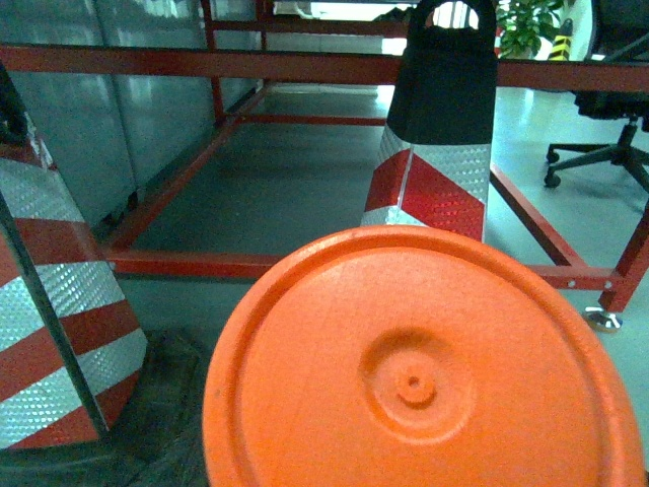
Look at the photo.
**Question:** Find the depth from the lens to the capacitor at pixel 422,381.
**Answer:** About 9.8 cm

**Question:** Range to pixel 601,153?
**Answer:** About 168.8 cm

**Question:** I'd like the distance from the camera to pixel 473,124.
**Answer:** About 45.2 cm

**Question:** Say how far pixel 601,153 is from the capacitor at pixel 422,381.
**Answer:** About 199.1 cm

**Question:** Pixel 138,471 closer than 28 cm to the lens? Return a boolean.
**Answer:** False

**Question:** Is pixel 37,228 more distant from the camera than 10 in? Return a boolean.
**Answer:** True

